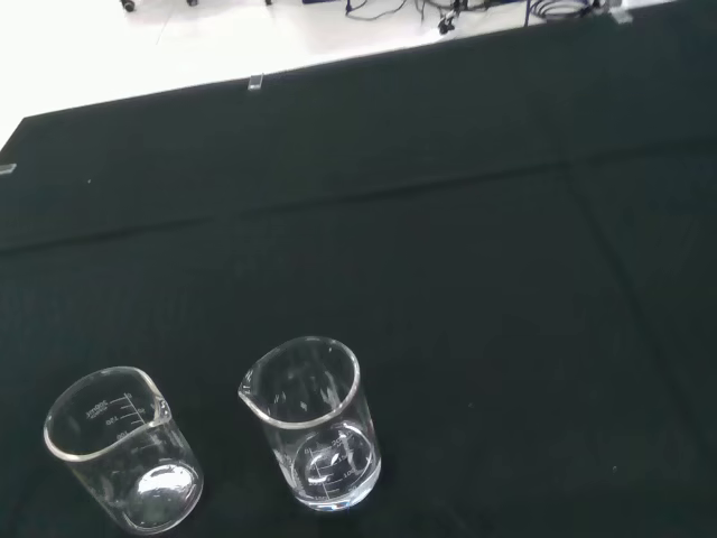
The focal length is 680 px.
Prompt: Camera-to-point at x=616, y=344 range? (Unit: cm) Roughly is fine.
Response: around 50 centimeters

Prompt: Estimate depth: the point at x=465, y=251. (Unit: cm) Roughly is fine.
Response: around 61 centimeters

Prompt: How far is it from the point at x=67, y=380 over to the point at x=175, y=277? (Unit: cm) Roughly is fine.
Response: around 13 centimeters

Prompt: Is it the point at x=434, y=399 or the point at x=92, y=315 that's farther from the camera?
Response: the point at x=92, y=315

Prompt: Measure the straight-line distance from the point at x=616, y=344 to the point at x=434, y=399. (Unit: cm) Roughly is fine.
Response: around 14 centimeters

